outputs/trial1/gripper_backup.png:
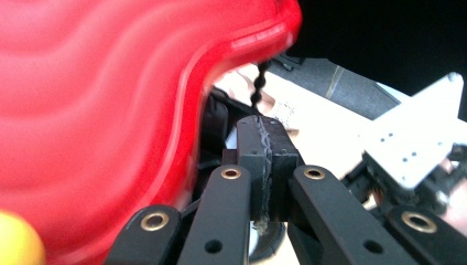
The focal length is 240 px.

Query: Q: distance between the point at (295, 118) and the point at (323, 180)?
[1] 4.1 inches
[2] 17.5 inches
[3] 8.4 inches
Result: 2
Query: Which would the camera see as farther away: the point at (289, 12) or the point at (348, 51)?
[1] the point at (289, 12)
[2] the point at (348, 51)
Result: 2
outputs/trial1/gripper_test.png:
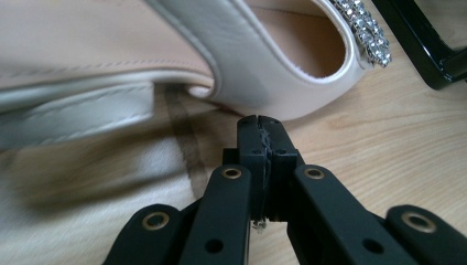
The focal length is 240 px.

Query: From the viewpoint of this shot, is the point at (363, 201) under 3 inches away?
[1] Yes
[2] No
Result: 2
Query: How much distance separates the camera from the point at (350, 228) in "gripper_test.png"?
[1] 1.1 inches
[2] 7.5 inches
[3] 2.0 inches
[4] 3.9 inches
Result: 3
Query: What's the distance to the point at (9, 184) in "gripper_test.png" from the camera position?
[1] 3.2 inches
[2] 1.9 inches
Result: 1
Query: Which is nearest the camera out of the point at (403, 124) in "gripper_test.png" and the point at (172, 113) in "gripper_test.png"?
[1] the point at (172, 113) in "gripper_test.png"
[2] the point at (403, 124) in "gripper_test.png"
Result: 1
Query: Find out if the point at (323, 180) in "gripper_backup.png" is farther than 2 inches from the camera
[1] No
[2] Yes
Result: 2
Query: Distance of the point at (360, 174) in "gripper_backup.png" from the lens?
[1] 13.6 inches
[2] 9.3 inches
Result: 2
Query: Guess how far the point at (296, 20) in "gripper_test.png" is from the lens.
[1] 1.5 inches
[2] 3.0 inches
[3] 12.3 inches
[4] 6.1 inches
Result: 4
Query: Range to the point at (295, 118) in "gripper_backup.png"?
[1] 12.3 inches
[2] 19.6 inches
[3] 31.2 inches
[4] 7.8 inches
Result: 2
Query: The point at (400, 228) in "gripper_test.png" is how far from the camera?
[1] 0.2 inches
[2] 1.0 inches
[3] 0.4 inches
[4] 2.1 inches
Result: 4
